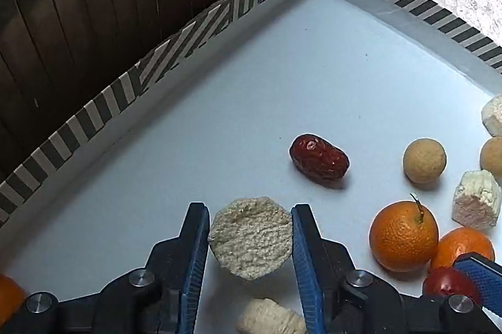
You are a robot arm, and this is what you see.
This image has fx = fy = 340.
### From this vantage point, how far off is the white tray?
Its depth is about 21.6 centimeters.

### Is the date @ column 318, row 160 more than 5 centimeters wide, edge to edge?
no

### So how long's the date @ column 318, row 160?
Maybe 2.8 centimeters.

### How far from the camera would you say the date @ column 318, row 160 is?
Estimated at 15.3 centimeters.

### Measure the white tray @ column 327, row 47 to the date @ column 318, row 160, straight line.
Around 9.6 centimeters, point to point.

